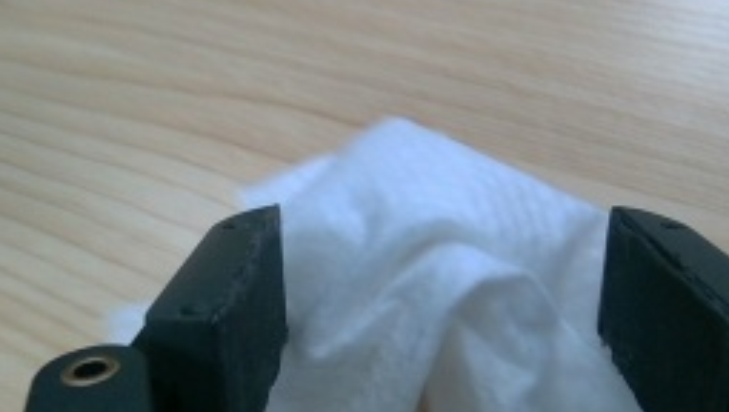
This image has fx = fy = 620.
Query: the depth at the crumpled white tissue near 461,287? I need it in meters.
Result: Roughly 0.099 m
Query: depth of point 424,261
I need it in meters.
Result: Roughly 0.107 m
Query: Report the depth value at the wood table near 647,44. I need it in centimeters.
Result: Roughly 15.4 cm
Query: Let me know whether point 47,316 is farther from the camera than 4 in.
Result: Yes
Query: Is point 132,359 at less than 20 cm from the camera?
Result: Yes
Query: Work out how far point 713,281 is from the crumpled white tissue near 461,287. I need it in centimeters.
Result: Roughly 3.7 cm
